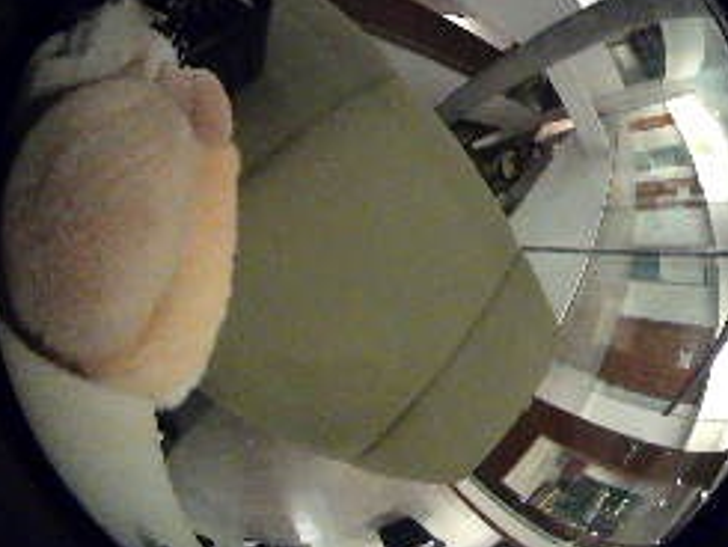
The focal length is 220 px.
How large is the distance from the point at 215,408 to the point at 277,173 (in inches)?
37.35

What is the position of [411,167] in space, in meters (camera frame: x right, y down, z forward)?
(0.093, -0.209, 0.402)

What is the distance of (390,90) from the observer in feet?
1.197

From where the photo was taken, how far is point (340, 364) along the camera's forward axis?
40.6 centimetres

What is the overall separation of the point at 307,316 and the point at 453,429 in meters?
0.527

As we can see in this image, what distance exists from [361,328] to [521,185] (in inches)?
216.57

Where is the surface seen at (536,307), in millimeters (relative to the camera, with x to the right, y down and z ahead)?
(548, 127, 587)

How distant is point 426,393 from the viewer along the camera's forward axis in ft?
1.570

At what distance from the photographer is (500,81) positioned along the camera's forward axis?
2.673 meters

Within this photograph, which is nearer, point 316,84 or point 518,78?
point 316,84

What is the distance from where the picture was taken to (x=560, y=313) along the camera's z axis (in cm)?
163.9

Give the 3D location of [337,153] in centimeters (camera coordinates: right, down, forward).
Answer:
(-5.1, -21.0, 35.6)

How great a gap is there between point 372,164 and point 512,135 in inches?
261.41

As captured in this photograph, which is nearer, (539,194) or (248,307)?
(248,307)

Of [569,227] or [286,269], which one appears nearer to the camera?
[286,269]

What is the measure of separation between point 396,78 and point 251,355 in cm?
62.0

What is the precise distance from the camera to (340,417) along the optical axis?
0.424 meters

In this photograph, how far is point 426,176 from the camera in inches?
16.31

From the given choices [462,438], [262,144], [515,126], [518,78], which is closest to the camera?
[262,144]

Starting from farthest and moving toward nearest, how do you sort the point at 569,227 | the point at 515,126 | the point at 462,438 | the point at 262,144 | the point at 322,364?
1. the point at 515,126
2. the point at 569,227
3. the point at 462,438
4. the point at 322,364
5. the point at 262,144

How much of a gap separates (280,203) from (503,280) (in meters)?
0.556

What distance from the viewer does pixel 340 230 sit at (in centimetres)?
37.6

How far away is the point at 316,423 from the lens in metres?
0.411
